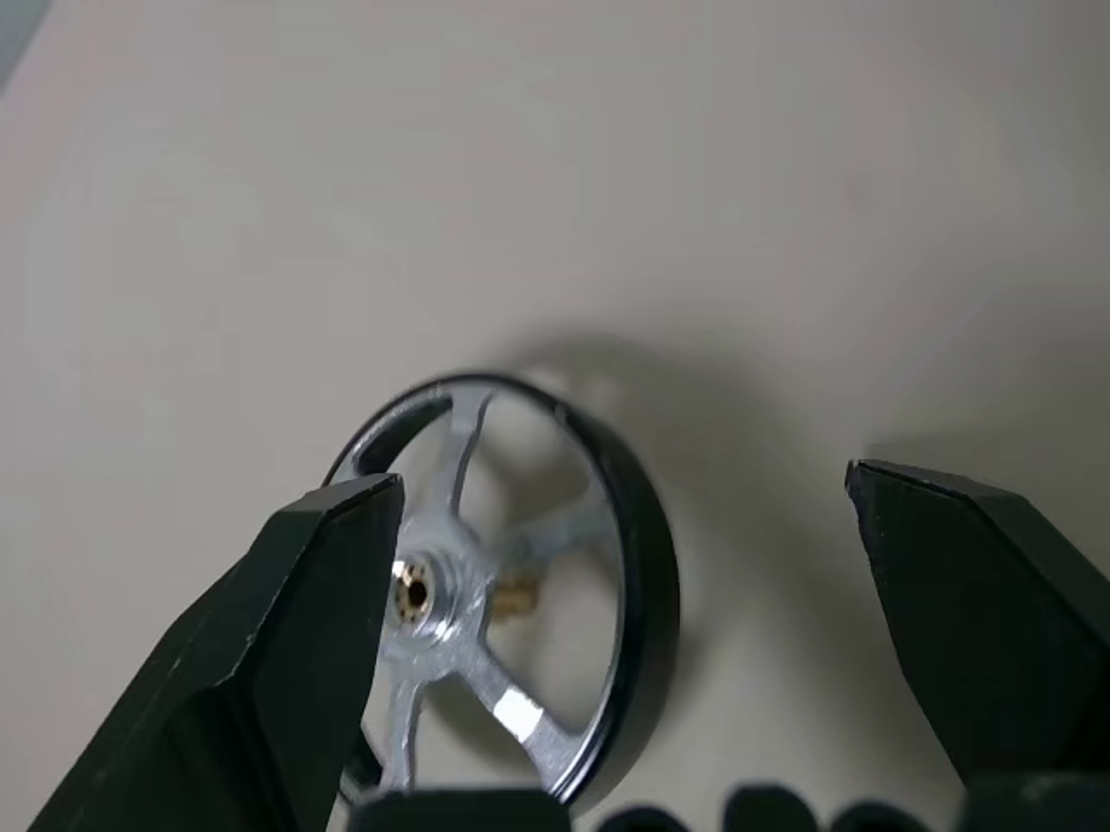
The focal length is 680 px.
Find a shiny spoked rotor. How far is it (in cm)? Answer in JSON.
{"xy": [453, 576], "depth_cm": 12.5}
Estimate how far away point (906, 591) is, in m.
0.088
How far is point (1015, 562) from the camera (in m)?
0.068
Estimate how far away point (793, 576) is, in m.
0.111
